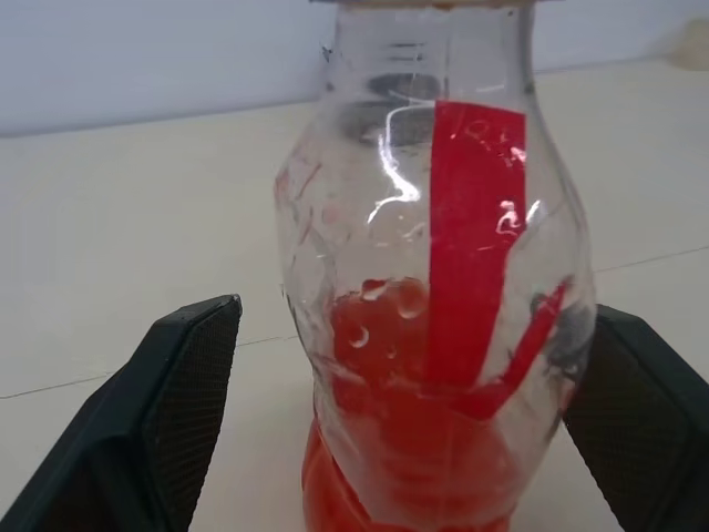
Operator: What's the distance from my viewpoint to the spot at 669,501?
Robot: Close to 0.063 m.
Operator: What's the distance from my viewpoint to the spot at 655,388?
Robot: Close to 0.065 m.
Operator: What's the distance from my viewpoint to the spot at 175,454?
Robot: Close to 0.065 m.
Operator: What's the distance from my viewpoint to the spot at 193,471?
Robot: Close to 0.071 m.
